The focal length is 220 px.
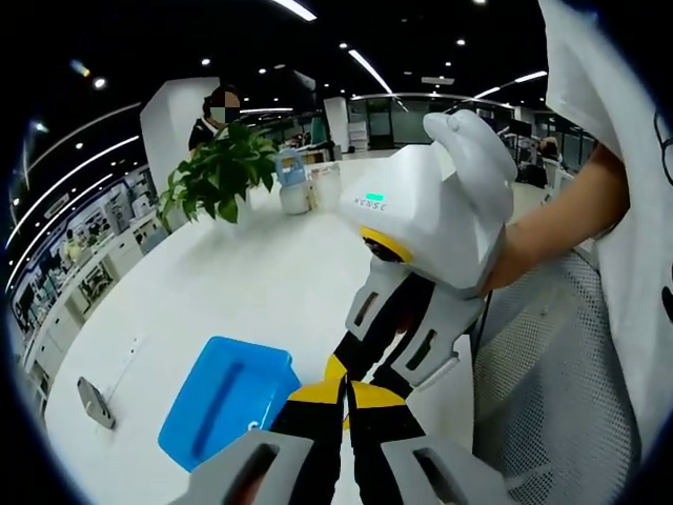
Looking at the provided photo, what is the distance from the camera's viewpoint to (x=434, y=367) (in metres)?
0.110

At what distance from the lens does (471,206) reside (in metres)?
0.082

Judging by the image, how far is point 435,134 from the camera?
0.083m

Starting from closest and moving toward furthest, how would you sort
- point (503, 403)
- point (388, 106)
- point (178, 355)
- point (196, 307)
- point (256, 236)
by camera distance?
point (503, 403) → point (178, 355) → point (196, 307) → point (256, 236) → point (388, 106)

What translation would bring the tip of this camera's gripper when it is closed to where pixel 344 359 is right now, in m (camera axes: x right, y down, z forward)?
(-0.004, 0.008, 0.036)

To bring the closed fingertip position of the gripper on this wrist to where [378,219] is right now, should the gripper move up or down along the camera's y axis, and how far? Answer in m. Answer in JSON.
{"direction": "up", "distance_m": 0.077}

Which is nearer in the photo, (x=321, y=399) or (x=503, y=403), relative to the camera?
(x=321, y=399)

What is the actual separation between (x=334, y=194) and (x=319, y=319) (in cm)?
41.4

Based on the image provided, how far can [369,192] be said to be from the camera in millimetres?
87

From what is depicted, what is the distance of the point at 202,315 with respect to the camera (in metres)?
0.357

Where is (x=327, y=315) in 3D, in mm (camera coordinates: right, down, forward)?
(-25, 70, 324)

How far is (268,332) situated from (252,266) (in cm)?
20.5

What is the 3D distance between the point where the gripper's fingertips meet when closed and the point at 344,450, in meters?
0.135

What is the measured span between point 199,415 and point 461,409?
0.307 m

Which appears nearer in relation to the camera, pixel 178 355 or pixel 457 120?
pixel 457 120

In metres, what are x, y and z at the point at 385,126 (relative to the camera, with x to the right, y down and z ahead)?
(0.902, -3.117, 4.096)

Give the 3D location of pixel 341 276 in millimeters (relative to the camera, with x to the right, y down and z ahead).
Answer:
(-6, 15, 393)

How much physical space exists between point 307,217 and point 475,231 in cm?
59.1

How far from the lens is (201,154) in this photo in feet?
1.482

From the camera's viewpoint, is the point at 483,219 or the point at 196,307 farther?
the point at 196,307

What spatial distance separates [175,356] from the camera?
0.281 meters

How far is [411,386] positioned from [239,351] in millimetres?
208

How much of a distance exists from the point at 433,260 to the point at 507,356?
0.208 m

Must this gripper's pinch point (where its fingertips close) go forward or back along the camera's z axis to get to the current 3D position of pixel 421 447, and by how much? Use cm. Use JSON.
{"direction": "back", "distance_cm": 7.1}

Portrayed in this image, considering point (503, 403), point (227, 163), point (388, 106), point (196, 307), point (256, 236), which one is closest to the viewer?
point (503, 403)

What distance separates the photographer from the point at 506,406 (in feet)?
0.493

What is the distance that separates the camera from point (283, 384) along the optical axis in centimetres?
20.1
